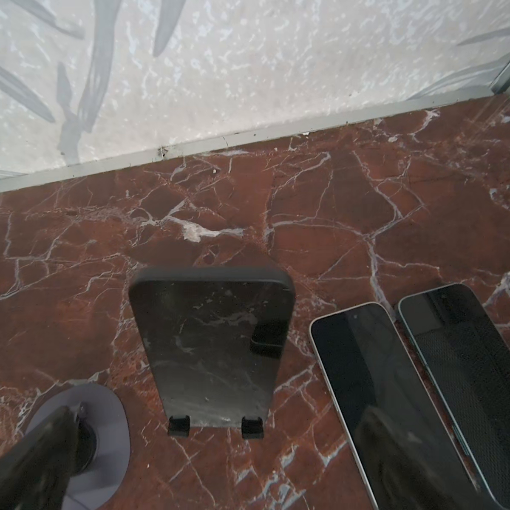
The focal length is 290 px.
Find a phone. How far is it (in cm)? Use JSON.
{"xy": [210, 344], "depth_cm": 14.2}
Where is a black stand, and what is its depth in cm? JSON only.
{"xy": [178, 426], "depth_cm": 21.1}
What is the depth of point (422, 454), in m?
0.070
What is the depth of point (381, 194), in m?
0.315
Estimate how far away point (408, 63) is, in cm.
36.0
